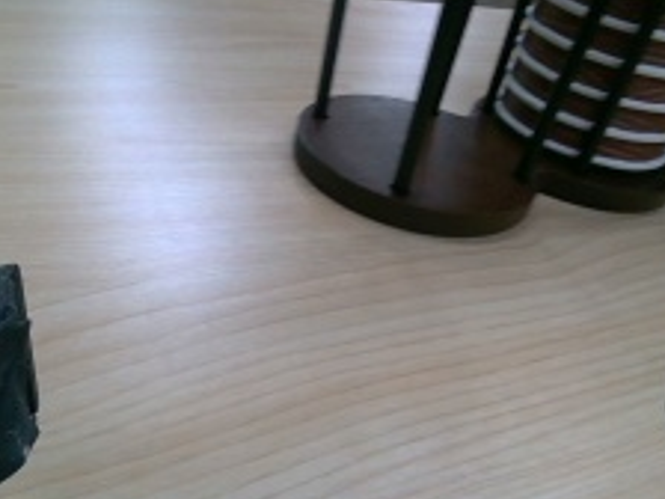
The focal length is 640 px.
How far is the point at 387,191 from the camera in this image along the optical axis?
24.8cm

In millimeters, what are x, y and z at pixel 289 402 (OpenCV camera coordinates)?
(-11, 40, 166)

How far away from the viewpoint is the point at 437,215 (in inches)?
9.72

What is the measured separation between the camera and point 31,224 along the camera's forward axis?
0.660 feet

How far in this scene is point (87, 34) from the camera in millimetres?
349

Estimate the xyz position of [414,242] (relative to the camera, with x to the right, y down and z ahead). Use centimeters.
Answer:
(3.0, -0.3, 24.5)

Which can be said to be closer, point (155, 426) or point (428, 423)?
point (155, 426)

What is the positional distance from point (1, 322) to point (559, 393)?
0.163m

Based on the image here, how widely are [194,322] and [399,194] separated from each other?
0.102 metres

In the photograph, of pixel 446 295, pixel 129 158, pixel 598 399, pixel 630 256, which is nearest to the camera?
pixel 598 399

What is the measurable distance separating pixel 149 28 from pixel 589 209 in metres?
0.263

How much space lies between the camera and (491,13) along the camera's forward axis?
1.988 ft

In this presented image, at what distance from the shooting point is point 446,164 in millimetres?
278

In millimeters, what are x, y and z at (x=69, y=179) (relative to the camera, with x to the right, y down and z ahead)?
(-96, -25, 228)

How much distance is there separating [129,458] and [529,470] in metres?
0.100

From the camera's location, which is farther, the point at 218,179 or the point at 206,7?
the point at 206,7

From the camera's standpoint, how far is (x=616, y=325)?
229 mm

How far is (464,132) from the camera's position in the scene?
31.2 centimetres

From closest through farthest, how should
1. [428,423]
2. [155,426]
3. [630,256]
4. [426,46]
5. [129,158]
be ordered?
[155,426], [428,423], [129,158], [630,256], [426,46]

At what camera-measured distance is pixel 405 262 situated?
9.14 inches

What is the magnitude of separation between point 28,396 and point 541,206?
25.3cm

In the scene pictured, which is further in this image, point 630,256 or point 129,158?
point 630,256

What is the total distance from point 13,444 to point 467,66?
417 mm
